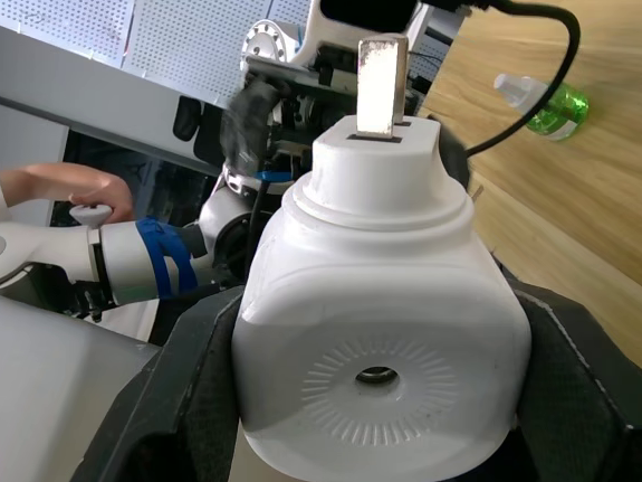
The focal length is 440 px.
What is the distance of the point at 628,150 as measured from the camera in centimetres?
30.6

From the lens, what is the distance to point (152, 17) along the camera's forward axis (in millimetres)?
1238

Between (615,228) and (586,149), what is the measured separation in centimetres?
7.5

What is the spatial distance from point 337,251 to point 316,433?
0.039 m

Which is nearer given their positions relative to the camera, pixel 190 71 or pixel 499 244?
pixel 499 244

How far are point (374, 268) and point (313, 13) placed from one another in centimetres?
15.6

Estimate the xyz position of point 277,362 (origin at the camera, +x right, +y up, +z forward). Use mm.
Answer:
(-8, -22, 77)

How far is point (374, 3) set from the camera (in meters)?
0.188

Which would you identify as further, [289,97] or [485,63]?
[485,63]

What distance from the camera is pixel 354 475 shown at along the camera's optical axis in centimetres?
9.1

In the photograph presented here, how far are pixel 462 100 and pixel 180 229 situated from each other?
0.370 m

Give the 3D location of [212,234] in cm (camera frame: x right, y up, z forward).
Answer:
(-8.4, 0.5, 34.4)

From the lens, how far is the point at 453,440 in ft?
0.285

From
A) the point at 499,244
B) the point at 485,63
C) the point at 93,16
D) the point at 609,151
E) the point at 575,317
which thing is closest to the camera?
the point at 575,317

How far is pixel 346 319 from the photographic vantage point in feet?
0.239

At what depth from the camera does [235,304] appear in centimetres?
8.6

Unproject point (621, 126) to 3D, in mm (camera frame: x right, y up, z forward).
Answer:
(221, 84, 315)

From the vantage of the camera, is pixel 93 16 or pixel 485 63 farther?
pixel 93 16

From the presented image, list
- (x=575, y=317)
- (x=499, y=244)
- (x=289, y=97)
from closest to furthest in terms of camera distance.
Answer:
(x=575, y=317) → (x=289, y=97) → (x=499, y=244)

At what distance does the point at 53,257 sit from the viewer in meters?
0.307

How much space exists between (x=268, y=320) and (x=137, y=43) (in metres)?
1.419

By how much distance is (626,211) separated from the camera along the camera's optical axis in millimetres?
294

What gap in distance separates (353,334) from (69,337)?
0.745 ft
